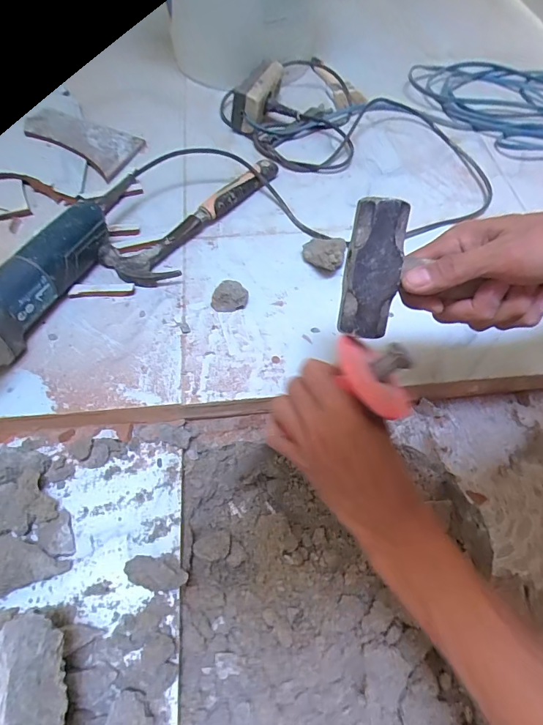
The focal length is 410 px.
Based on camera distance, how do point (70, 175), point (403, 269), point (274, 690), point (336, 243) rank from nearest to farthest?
point (403, 269) → point (274, 690) → point (336, 243) → point (70, 175)

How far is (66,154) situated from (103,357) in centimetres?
36.9

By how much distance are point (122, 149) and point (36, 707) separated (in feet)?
2.197

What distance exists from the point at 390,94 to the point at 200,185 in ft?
2.675

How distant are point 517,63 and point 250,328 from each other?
133.8 centimetres

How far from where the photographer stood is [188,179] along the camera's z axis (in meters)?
0.601

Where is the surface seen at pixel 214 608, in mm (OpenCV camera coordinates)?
(-54, 231, 386)

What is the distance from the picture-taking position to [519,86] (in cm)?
78.4

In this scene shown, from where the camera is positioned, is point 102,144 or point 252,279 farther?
point 102,144

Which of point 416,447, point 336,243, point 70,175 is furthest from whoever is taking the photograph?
point 70,175

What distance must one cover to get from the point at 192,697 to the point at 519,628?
27.4 cm

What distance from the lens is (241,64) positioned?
2.266 feet

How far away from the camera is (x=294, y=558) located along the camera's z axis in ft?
1.361

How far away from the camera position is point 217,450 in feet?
1.477

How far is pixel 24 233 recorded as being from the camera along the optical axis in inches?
21.30

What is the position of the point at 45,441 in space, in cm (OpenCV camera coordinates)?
(-24.1, 8.5, 43.7)

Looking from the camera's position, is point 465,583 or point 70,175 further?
point 70,175

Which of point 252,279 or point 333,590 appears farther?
point 252,279

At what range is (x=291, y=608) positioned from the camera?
38.8cm

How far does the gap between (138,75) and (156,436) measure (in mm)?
595

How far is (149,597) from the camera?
1.203 feet

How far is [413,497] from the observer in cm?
28.5

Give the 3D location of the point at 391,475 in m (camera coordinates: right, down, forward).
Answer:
(0.086, 0.080, 0.291)
